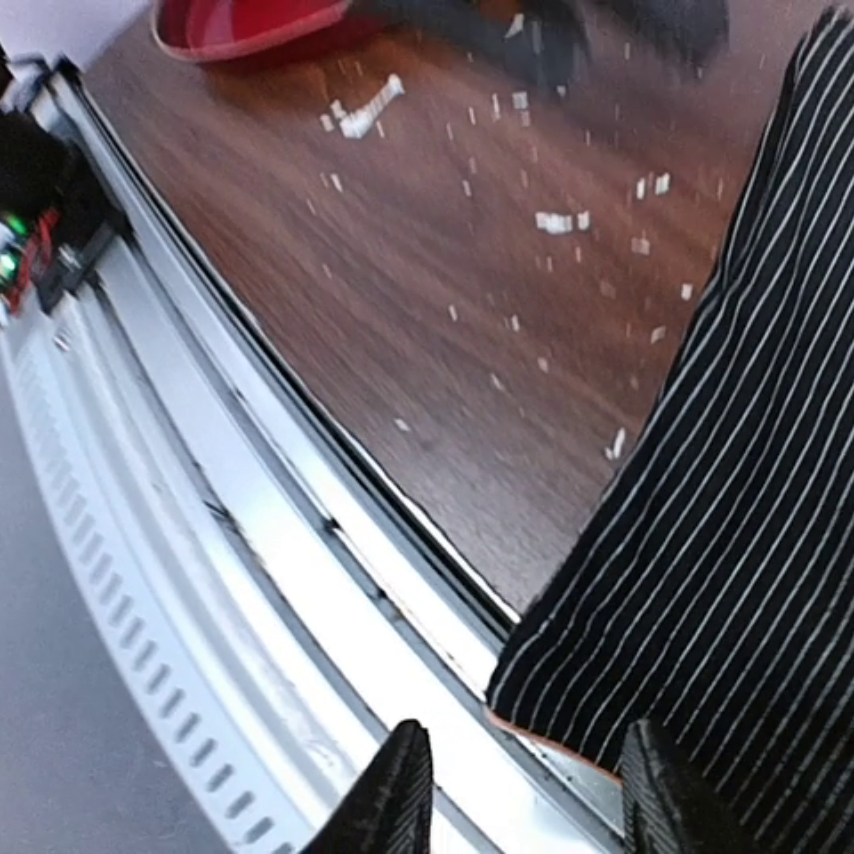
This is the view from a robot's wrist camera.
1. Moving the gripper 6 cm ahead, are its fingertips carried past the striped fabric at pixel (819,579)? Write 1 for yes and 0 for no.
1
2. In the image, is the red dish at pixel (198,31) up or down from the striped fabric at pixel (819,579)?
Up.
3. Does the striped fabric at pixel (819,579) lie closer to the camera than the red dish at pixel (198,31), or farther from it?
Closer.
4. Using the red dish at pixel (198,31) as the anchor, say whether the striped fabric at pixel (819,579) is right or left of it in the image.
Right.
